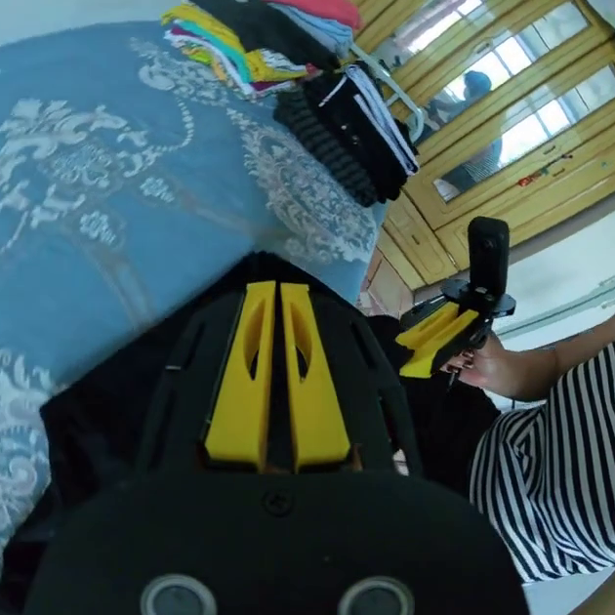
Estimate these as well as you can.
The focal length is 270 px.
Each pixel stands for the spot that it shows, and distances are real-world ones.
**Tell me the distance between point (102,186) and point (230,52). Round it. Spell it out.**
Fifty-five centimetres

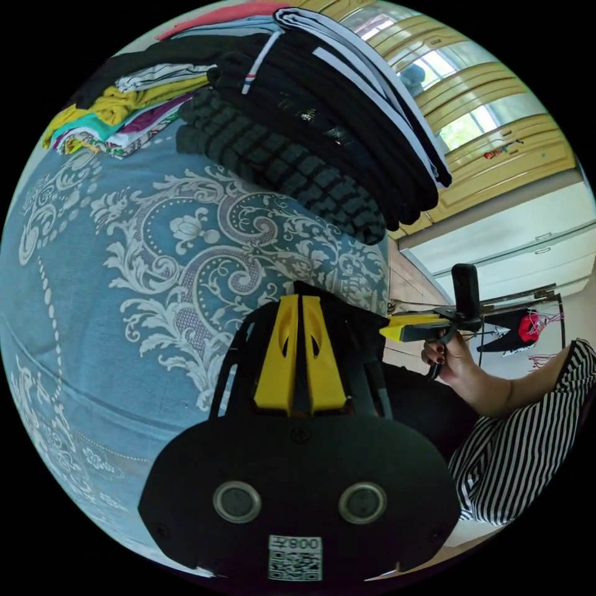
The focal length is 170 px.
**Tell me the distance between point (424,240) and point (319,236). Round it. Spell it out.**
One hundred sixty-eight centimetres

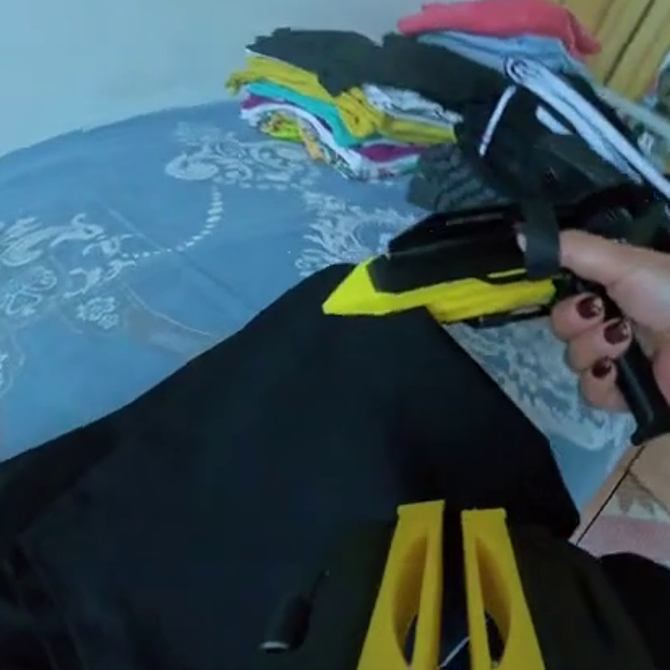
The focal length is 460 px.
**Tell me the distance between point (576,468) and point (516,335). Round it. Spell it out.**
Eighteen centimetres

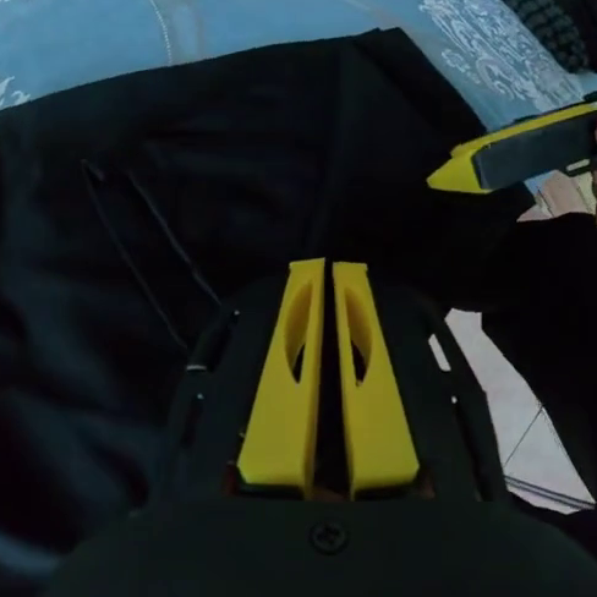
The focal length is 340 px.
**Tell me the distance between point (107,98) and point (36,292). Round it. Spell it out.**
Fifteen centimetres

